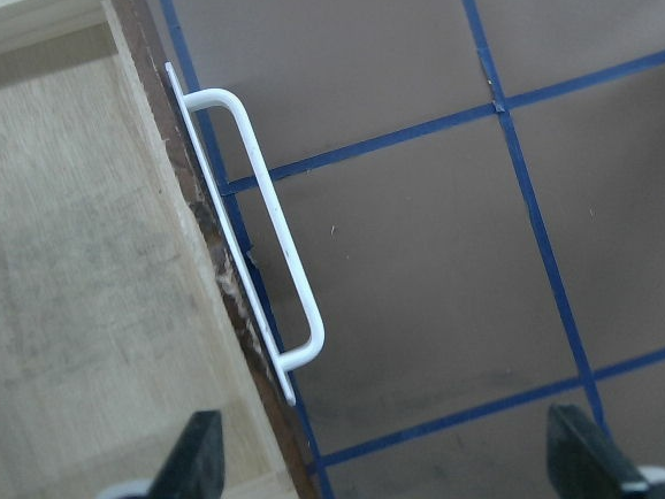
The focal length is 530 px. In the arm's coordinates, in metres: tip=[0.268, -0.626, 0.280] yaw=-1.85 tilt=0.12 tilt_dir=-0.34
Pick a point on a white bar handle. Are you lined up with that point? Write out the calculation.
White bar handle: at (299, 355)
Spot straight below the gripper: (355, 302)
Offset right in the picture ≈ -0.036 m
Offset up in the picture ≈ -0.011 m
Picture right, in the arm's axes = (cos(yaw), sin(yaw)) = (cos(-1.85), sin(-1.85)) = (-0.276, -0.961)
Picture up, in the arm's axes = (-sin(yaw), cos(yaw)) = (0.961, -0.276)
Move = offset right × picture right + offset up × picture up = -0.036 × (-0.276, -0.961) + (-0.011) × (0.961, -0.276) = (-0.001, 0.038) m
New position = tip + move = (0.268, -0.626) + (-0.001, 0.038) = (0.267, -0.588) m
Length of the move = √((-0.001)² + 0.038²) = 0.038 m
Lined up (within 0.02 m)? 0.038 ≥ 0.02, so no
